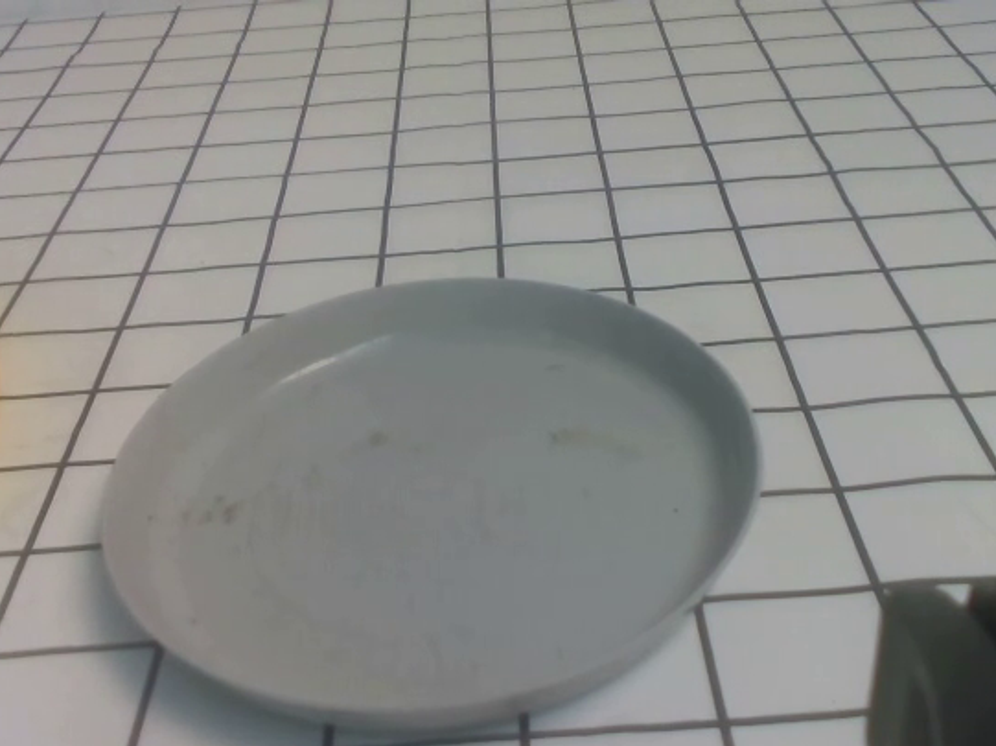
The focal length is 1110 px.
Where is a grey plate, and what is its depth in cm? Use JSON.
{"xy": [433, 498], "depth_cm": 33.5}
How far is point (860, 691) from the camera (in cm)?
27.3
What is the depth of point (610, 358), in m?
0.380
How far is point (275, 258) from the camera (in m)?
0.455
